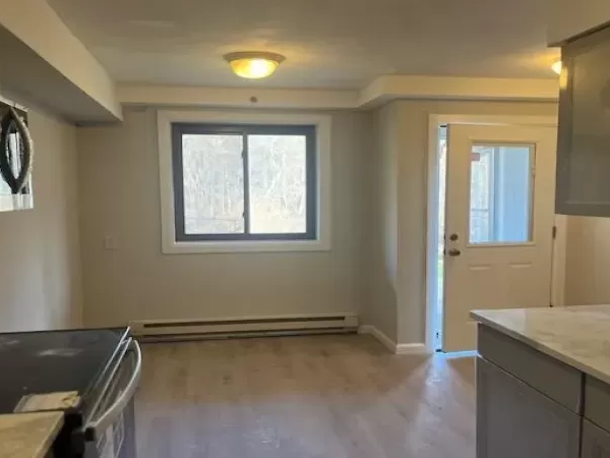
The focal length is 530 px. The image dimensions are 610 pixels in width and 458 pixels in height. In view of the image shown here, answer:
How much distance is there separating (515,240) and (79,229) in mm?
3688

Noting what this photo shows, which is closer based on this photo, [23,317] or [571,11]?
[571,11]

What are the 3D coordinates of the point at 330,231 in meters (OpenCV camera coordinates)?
(0.24, 0.02, 4.91)

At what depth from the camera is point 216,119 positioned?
468 cm

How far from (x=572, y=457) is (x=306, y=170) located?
366 cm

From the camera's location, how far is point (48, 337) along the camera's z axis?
193 centimetres

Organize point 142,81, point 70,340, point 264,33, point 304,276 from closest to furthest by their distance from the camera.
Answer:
point 70,340, point 264,33, point 142,81, point 304,276

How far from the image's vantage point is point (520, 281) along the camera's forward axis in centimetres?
443

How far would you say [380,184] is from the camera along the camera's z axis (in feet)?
15.4

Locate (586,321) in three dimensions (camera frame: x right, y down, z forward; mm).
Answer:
(1092, 357, 2066)

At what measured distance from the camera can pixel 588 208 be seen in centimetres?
205

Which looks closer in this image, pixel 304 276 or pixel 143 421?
pixel 143 421

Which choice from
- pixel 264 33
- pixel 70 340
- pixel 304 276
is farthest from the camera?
pixel 304 276

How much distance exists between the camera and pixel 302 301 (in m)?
4.95

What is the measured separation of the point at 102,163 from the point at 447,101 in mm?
2932

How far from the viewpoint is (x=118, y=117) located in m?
4.33

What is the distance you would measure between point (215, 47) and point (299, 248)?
221 centimetres

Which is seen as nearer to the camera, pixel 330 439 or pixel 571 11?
pixel 571 11

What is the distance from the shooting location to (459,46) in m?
3.15

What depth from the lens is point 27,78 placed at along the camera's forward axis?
8.76 feet

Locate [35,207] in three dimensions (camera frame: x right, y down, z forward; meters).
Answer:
(-1.72, -0.14, 3.41)

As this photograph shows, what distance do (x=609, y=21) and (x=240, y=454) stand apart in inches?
99.6

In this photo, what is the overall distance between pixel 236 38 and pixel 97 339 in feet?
5.94
